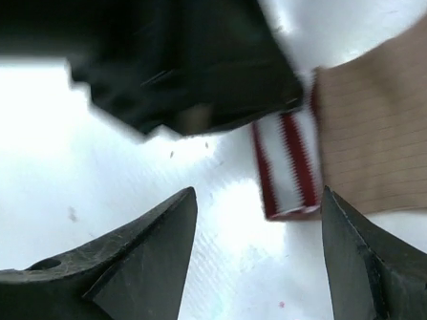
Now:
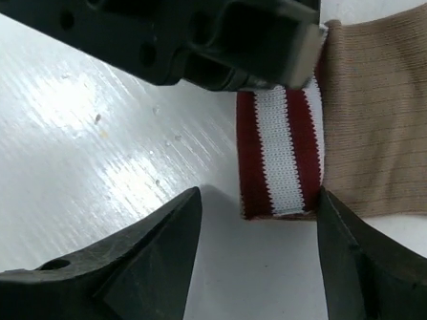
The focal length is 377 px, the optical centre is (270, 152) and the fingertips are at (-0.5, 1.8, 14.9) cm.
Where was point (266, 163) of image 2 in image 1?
[275, 175]
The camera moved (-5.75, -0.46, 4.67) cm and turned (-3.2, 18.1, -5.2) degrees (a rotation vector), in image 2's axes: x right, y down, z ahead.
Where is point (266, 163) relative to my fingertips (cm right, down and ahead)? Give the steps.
Same point in image 1: (275, 175)
Lens distortion: small
Corrected for the turn = (275, 175) rotated by (3.2, -18.1, 5.2) degrees = (151, 149)
Shift in x = 151 - 266 = -115 px
Pixels from centre = 151 - 270 = -119 px
Depth = (focal length × move right - pixels from centre × move ahead) / shift = (377 × (-5.75) - (-119) × 4.67) / (-115) = (-2167.75 - (-555.73)) / (-115) = -1612.02 / (-115) = 14.0 cm
Right of the camera = (x - centre x) × depth / focal length = (266 - 270) × 14.0 / 377 = -0.1 cm
Down from the camera = (y - centre y) × depth / focal length = (163 - 152) × 14.0 / 377 = 0.4 cm
Offset = (right, down, depth) - fingertips = (-0.1, 0.4, 14.0) - (-0.5, 1.8, 14.9) = (0.4, -1.4, -0.9) cm
Between the fingers? maybe
